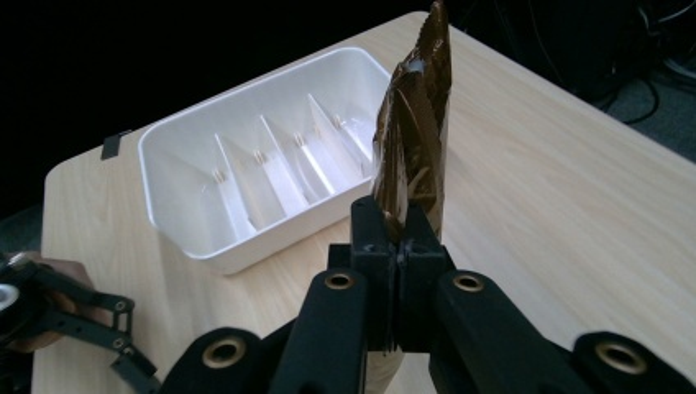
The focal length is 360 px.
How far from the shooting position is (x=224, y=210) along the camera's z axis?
0.380 m

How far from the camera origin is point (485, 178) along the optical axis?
35.5cm

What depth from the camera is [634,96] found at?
125.9cm

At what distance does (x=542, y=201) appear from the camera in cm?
32.9

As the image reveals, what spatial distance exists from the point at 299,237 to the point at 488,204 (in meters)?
0.180

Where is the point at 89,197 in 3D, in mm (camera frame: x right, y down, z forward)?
(-312, 1, 429)

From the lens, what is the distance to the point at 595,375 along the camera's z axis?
51mm

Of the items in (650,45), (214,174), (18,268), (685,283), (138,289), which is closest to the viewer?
(18,268)

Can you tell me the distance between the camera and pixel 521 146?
0.373m

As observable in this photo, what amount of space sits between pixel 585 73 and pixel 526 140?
3.469 ft

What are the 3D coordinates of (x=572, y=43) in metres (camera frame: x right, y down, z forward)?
(0.730, -0.498, 1.150)

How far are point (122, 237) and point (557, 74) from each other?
1.395 metres

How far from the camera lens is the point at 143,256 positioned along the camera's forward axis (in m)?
0.361

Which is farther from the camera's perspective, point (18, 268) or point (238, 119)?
point (238, 119)

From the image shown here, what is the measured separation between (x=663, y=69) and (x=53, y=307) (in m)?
1.780

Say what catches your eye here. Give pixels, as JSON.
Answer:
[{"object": "packet", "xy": [414, 130]}]

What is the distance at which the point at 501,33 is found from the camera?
1277 millimetres

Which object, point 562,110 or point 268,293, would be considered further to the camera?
point 562,110
